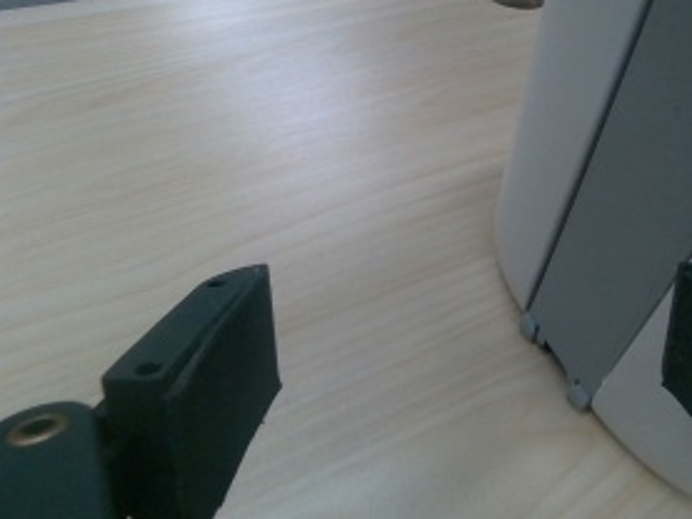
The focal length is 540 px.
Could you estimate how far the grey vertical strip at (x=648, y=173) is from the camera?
12.2 centimetres.
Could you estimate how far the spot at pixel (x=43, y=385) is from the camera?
18.7 centimetres.
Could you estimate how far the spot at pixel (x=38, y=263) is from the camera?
22.0 centimetres.
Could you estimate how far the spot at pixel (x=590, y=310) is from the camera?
15.6 centimetres.
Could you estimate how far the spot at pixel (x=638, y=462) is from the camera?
16.3 centimetres.
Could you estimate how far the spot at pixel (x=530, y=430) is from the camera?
17.2 centimetres.
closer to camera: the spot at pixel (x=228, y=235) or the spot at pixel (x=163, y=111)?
The spot at pixel (x=228, y=235).
